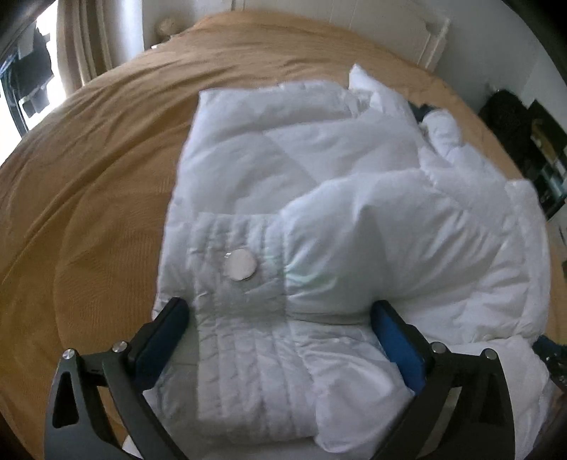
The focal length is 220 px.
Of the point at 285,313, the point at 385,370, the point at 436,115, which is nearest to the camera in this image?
the point at 385,370

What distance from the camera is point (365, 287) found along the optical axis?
0.319 ft

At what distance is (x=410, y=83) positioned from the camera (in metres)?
0.48

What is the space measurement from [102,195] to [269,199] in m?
0.13

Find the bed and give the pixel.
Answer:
(88, 159)

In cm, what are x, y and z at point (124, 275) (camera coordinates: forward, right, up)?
(10.7, -9.7, -2.4)

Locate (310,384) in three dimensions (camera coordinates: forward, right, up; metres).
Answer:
(0.071, 0.012, -0.058)

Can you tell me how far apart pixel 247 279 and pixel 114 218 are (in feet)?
0.36

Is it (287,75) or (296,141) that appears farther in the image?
(287,75)

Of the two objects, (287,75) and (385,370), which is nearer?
(385,370)

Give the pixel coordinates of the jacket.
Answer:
[319, 219]

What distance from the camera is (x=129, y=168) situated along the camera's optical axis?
14.1 cm

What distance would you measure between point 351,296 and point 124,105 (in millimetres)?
314

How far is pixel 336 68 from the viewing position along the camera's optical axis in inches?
14.28

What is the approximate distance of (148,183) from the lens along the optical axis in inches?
5.44

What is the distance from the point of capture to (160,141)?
0.16 m

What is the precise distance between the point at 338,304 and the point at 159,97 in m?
0.29

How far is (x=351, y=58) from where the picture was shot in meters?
0.47

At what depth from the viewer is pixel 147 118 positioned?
0.17 meters
